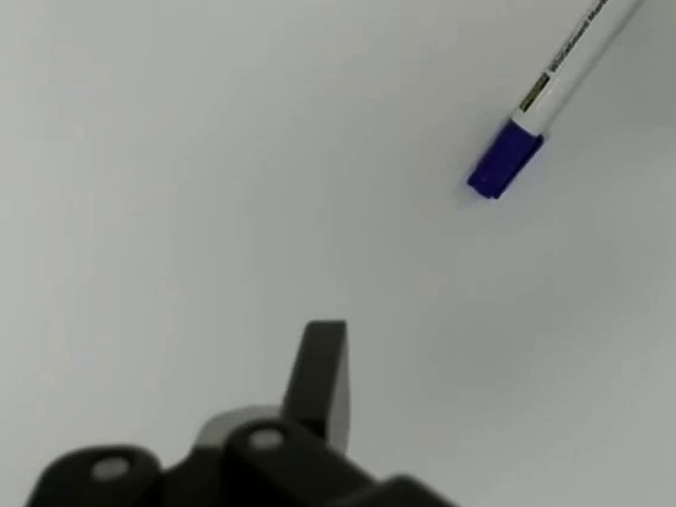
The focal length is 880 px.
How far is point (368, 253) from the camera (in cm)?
44.4
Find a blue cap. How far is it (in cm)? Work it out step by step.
Pixel: (512, 149)
Opposite edges: (477, 192), (526, 130)
Apparent span = √((526 − 477)² + (192 − 130)²) = 79 px
Real span ≈ 3.7 cm
Distance = focal length × real span ÷ apparent span = 880 × 3.7 ÷ 79 = 41.2 cm
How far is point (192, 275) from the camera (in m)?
0.446
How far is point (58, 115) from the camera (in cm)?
41.0
